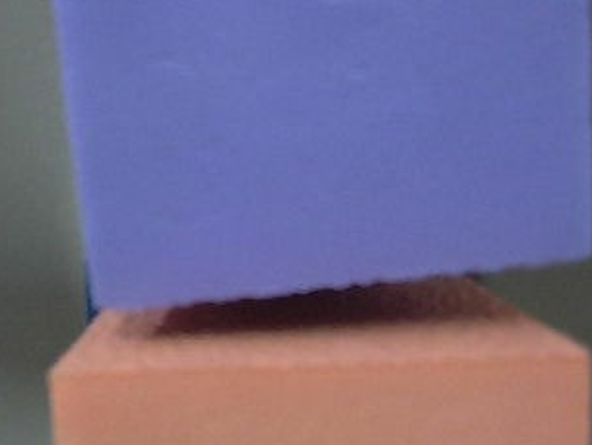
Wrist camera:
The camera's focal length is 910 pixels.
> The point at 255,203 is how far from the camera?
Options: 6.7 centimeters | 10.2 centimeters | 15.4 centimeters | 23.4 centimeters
10.2 centimeters
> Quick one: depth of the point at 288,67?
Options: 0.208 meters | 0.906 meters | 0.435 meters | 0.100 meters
0.100 meters
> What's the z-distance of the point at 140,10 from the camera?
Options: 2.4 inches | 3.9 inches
3.9 inches
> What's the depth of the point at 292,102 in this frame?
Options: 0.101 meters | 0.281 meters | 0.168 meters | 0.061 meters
0.101 meters
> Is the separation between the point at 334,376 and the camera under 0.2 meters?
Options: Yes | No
Yes
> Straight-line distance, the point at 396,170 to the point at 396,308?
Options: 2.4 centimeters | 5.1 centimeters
2.4 centimeters
